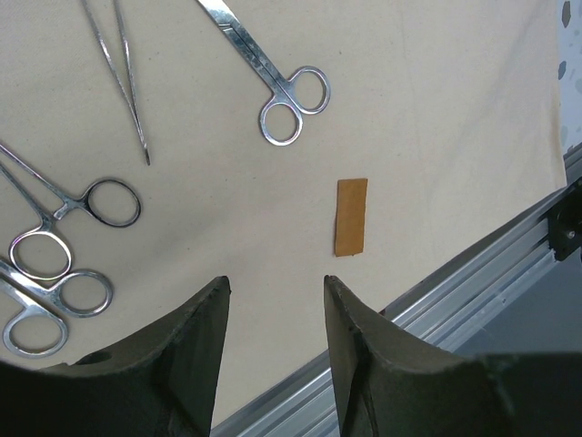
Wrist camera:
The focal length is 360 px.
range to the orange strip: 254 millimeters.
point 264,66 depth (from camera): 199 millimeters.
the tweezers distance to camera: 177 millimeters.
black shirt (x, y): Can't see any black shirt.
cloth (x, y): 436,109
